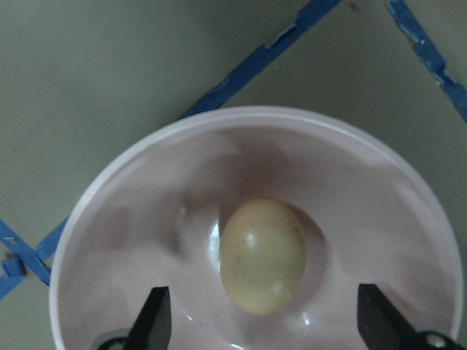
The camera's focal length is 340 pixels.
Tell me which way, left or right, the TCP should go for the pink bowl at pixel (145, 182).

Left

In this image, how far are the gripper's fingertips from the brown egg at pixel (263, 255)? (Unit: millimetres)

About 26 mm

